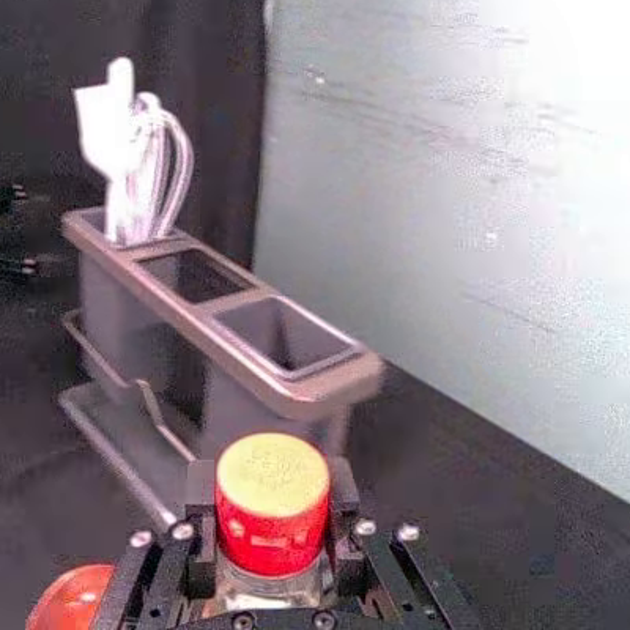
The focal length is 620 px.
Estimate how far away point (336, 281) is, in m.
1.013
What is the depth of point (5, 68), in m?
0.883
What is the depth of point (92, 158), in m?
0.385
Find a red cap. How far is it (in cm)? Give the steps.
Location: (271, 503)
Edges: (273, 433), (273, 578)
Apparent span = 578 - 433 = 145 px
True span ≈ 3.1 cm
Distance = focal length × true span / apparent span = 620 × 3.1 / 145 = 13.3 cm
